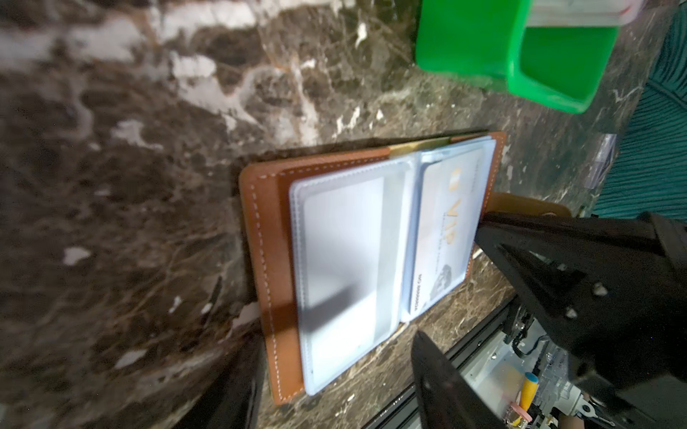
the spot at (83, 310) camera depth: 6.1 cm.
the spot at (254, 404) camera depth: 8.3 cm.
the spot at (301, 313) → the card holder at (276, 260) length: 2.4 cm.
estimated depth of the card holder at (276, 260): 8.1 cm.
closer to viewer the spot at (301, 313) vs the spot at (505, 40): The spot at (505, 40).
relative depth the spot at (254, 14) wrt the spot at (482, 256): -14.5 cm.
